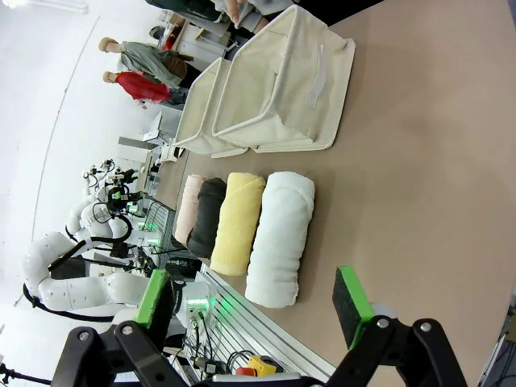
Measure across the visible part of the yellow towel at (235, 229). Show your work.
Actual size ≈ 20.7 cm
Opposite edges: (227, 274), (247, 173)
Apparent size = sqrt((247 - 227)^2 + (274 - 173)^2) = 103 px
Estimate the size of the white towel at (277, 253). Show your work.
Actual size ≈ 20.4 cm
Opposite edges: (268, 306), (292, 173)
Apparent size = sqrt((292 - 268)^2 + (306 - 173)^2) = 135 px
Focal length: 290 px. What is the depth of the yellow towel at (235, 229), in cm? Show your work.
Depth = focal length * actual size / apparent size = 290 * 20.7 / 103 = 58.3 cm
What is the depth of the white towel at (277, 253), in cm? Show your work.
Depth = focal length * actual size / apparent size = 290 * 20.4 / 135 = 43.8 cm
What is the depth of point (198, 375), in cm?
98.8
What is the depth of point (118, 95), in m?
4.489
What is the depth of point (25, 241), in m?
4.020
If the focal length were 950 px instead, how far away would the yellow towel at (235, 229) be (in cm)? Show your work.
Depth = focal length * actual size / apparent size = 950 * 20.7 / 103 = 190.9 cm
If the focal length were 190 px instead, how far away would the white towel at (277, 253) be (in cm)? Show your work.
Depth = focal length * actual size / apparent size = 190 * 20.4 / 135 = 28.7 cm
